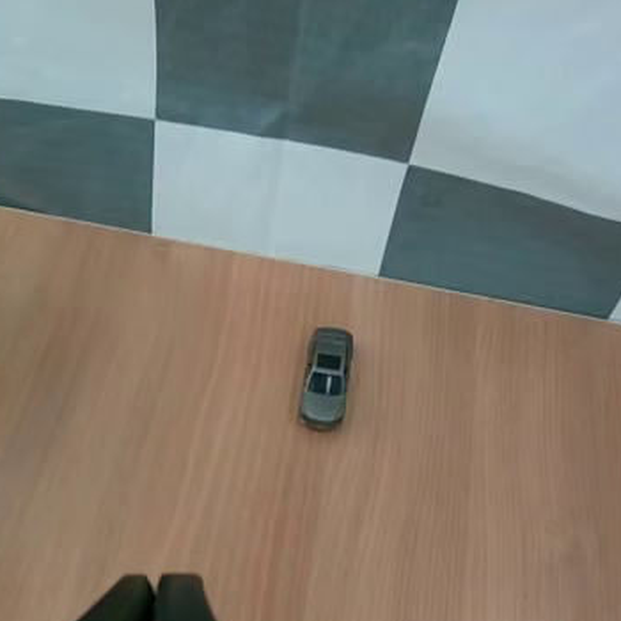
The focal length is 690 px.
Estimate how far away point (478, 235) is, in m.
0.43
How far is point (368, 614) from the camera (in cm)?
36.1
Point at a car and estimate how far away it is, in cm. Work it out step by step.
Pixel: (332, 345)
Opposite edges: (304, 375), (348, 382)
Span in pixels = sqrt((348 - 304)**2 + (382 - 375)**2) = 45 px
Actual span ~ 2.6 cm
Distance = focal length * actual span / span in pixels = 690 * 2.6 / 45 = 39.9 cm
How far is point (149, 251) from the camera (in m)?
0.47
